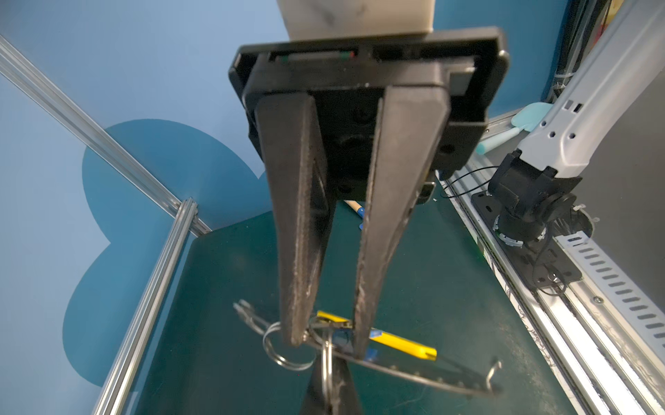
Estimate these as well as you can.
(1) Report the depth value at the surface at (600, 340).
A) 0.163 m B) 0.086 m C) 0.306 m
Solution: C
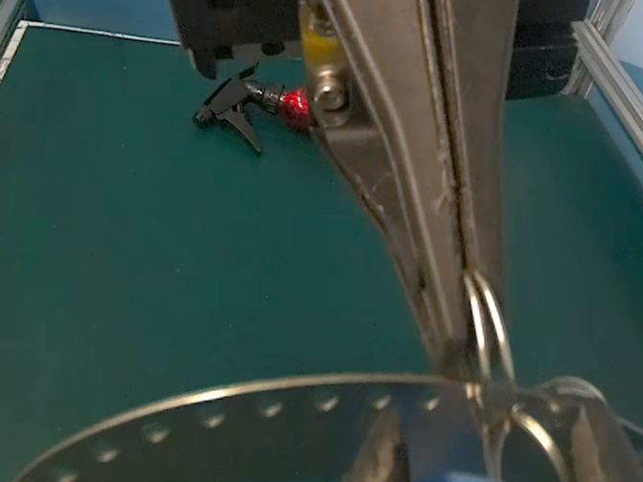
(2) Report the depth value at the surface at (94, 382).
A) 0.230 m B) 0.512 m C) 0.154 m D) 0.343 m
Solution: B
